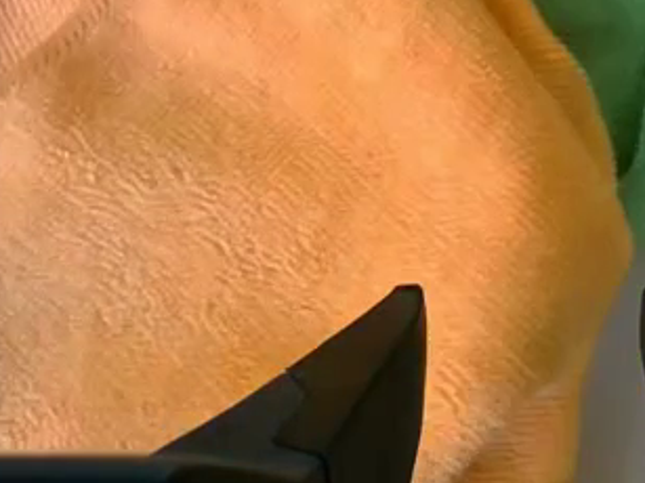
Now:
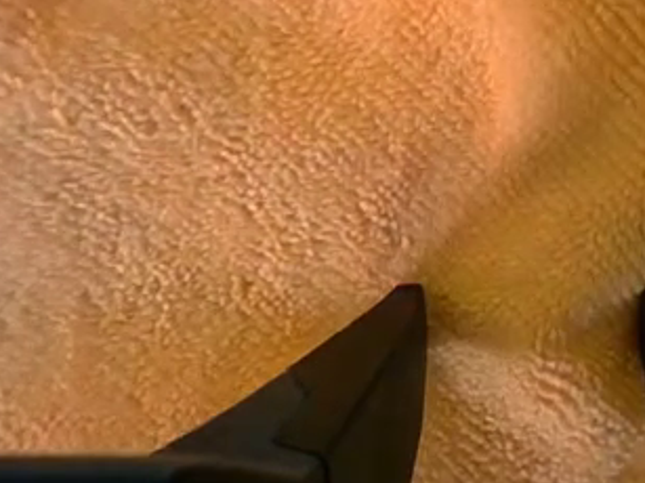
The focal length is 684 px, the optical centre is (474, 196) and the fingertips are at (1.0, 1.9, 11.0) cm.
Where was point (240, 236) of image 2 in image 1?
[212, 266]
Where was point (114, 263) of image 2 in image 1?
[120, 288]
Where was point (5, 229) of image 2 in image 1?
[49, 260]
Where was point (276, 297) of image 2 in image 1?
[231, 316]
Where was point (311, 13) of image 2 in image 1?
[268, 105]
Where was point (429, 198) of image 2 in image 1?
[349, 234]
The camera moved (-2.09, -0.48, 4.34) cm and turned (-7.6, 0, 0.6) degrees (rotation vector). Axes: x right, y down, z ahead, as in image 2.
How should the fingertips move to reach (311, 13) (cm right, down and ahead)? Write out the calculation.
In image 1: (268, 105)
Lens distortion: small
Corrected for the turn = (268, 105) rotated by (7.6, 0, -0.6) degrees = (261, 13)
Disparity in x = 261 - 311 = -50 px
Pixels from centre = 261 - 474 = -213 px
Depth = (focal length * move right - pixels from centre * move ahead) / disparity = (684 * (-2.09) - (-213) * 4.34) / (-50) = (-1429.56 - (-924.42)) / (-50) = -505.14 / (-50) = 10.1 cm
Right of the camera = (x - centre x) * depth / focal length = (311 - 474) * 10.1 / 684 = -2.4 cm
Down from the camera = (y - centre y) * depth / focal length = (13 - 196) * 10.1 / 684 = -2.7 cm
Offset = (right, down, depth) - fingertips = (-2.4, -2.7, 10.1) - (1.0, 1.9, 11.0) = (-3.4, -4.6, -0.9) cm
If I closed now, would that point be between the fingertips? no
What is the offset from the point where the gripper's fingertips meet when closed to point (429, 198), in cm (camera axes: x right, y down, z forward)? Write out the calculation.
In image 1: (349, 234)
Lens distortion: small
Corrected for the turn = (349, 234) rotated by (7.6, 0, -0.6) degrees = (349, 144)
Disparity in x = 349 - 429 = -80 px
Pixels from centre = 349 - 474 = -125 px
Depth = (focal length * move right - pixels from centre * move ahead) / disparity = (684 * (-2.09) - (-125) * 4.34) / (-80) = (-1429.56 - (-542.5)) / (-80) = -887.06 / (-80) = 11.1 cm
Right of the camera = (x - centre x) * depth / focal length = (429 - 474) * 11.1 / 684 = -0.7 cm
Down from the camera = (y - centre y) * depth / focal length = (198 - 196) * 11.1 / 684 = 0.0 cm
Offset = (right, down, depth) - fingertips = (-0.7, 0.0, 11.1) - (1.0, 1.9, 11.0) = (-1.7, -1.9, 0.1) cm
If I closed now, would that point be between the fingertips? maybe
